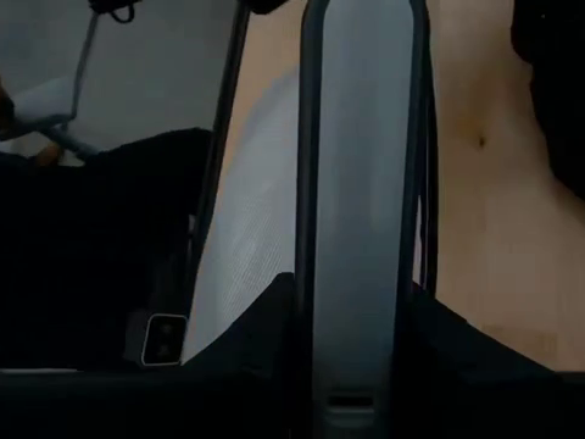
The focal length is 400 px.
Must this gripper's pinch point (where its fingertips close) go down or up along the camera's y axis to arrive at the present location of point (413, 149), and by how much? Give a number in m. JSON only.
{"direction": "up", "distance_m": 0.031}

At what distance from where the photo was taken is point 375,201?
2.63 inches

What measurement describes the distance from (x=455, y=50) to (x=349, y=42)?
30.1 cm

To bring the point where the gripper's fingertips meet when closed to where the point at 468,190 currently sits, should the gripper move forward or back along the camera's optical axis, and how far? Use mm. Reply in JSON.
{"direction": "forward", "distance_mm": 178}

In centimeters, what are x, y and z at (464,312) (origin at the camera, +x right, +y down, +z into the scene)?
(11.9, 6.5, 26.9)

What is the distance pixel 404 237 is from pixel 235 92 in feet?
1.304

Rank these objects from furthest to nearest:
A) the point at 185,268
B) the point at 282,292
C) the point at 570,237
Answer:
the point at 185,268
the point at 570,237
the point at 282,292

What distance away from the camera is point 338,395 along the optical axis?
71 millimetres

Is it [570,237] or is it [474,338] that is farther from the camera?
[570,237]

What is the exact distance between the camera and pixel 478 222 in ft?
0.912

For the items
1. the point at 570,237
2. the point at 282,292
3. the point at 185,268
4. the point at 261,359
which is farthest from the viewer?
the point at 185,268

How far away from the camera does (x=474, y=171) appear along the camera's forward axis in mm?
288

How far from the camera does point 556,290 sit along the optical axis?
246 millimetres

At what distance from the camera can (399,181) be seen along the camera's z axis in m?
0.066

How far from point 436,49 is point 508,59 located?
2.24 inches

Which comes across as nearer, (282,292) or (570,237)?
(282,292)

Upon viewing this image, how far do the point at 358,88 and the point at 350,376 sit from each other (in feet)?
0.163

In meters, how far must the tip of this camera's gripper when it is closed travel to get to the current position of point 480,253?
0.202

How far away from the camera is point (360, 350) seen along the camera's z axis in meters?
0.070

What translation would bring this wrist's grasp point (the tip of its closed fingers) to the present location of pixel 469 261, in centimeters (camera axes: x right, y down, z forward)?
(11.2, 1.1, 16.6)

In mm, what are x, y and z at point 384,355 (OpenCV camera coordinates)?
(16, 24, 70)

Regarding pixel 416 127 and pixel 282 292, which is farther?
pixel 282 292

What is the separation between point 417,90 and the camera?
2.52 inches

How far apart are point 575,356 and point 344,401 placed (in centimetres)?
23.6

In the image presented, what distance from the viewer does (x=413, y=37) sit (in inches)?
2.49

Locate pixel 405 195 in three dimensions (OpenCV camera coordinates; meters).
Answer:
(0.019, -0.004, 0.066)
